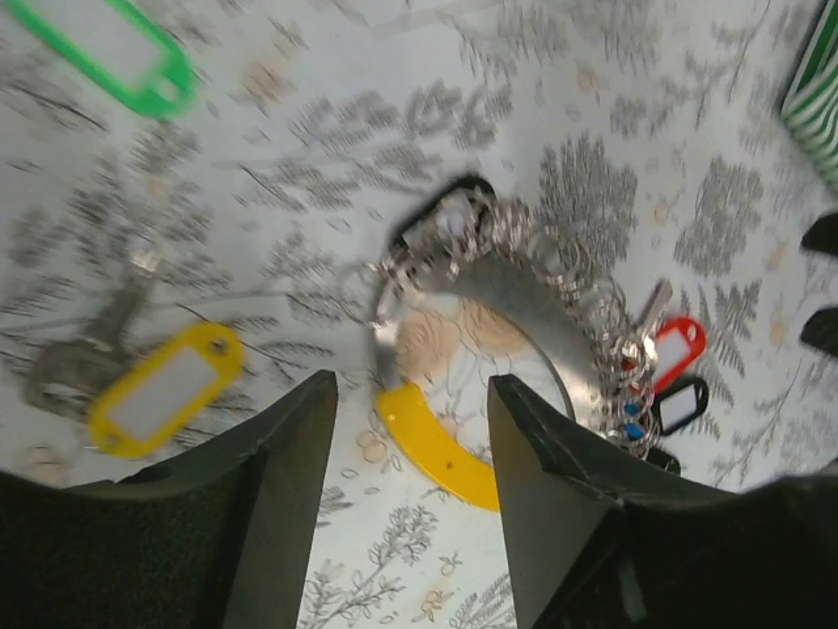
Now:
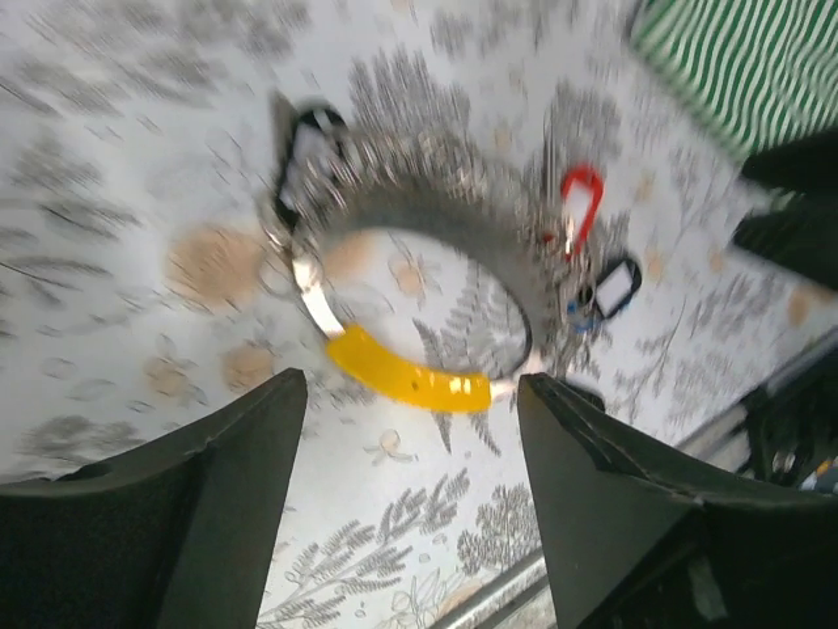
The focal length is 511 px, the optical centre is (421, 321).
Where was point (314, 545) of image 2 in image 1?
[475, 594]
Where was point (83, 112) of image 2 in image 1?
[325, 206]
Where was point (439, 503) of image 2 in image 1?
hidden
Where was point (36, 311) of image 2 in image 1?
[276, 389]
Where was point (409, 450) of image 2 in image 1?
hidden
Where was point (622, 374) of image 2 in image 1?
[739, 434]
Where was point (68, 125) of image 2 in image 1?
[313, 219]
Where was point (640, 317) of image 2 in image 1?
[760, 380]
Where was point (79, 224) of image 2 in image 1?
[314, 310]
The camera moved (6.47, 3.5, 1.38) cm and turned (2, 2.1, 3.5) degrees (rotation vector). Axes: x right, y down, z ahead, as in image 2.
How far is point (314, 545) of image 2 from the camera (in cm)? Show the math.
In image 1: (475, 594)
Lens distortion: small
With the camera's turn undone = (475, 594) rotated by (-2, -2.1, -3.5) degrees = (474, 613)
Disparity in x = 474 - 314 = 160 px
Pixels from centre = 474 - 421 = 53 px
Depth = (focal length * move right - pixels from centre * move ahead) / disparity = (511 * 6.47 - 53 * 1.38) / 160 = (3306.17 - 73.14) / 160 = 3233.03 / 160 = 20.2 cm
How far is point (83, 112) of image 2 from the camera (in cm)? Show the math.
In image 1: (325, 206)
Lens distortion: small
With the camera's turn undone = (325, 206) rotated by (-2, -2.1, -3.5) degrees = (300, 230)
Disparity in x = 300 - 83 = 217 px
Pixels from centre = 300 - 421 = -121 px
Depth = (focal length * move right - pixels from centre * move ahead) / disparity = (511 * 6.47 - (-121) * 1.38) / 217 = (3306.17 - (-166.98)) / 217 = 3473.15 / 217 = 16.0 cm
